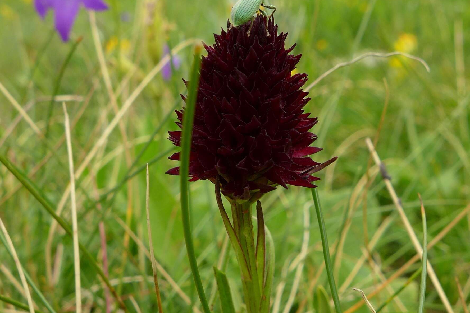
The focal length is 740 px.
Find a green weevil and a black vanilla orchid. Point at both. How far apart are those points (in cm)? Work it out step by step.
Green weevil: at (253, 6), depth ≈ 9.6 cm
Black vanilla orchid: at (250, 115), depth ≈ 9.6 cm
Difference in the image plane ≈ 1.4 cm
Depth difference = 9.6 - 9.6 = 0.0 cm
Total distance = sqrt(difference in the image plane^2 + depth difference^2) = sqrt(1.4^2 + 0.0^2) = 1.4 cm
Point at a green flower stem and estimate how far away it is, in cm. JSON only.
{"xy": [256, 308], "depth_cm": 10.8}
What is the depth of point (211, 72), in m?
0.099
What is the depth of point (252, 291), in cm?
10.7
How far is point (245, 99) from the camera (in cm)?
9.6
